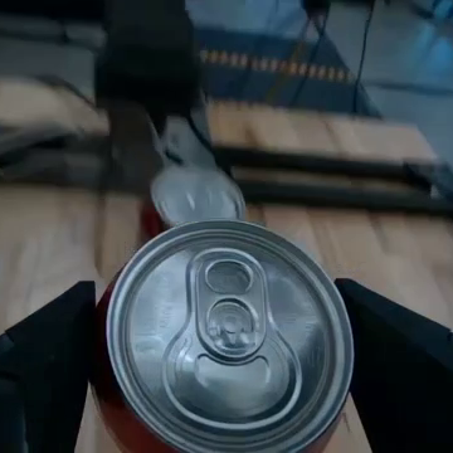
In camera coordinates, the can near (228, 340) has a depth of 88 millimeters.
